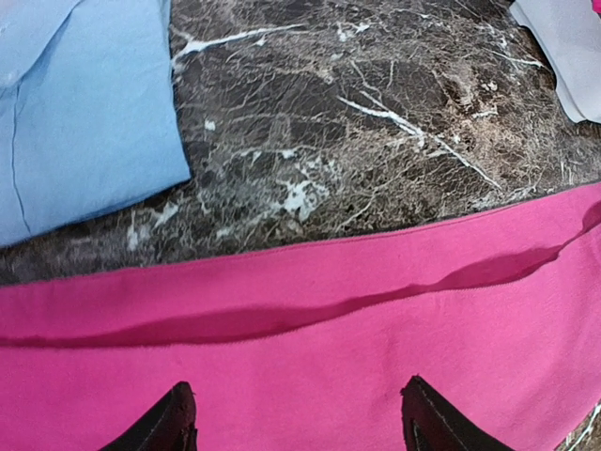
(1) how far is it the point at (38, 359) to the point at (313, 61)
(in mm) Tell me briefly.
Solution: About 312 mm apart.
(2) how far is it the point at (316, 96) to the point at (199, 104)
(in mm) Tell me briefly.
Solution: About 93 mm apart.
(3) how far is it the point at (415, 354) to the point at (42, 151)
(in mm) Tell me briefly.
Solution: About 293 mm apart.
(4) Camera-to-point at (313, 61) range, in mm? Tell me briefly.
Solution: The depth is 251 mm.
